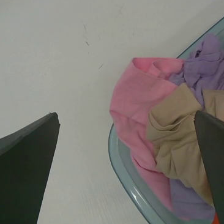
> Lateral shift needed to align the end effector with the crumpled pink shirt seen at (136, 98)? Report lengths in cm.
1.4 right
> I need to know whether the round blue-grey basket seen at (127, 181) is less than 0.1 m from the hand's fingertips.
No
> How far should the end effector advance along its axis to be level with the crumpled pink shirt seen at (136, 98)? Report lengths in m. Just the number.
0.125
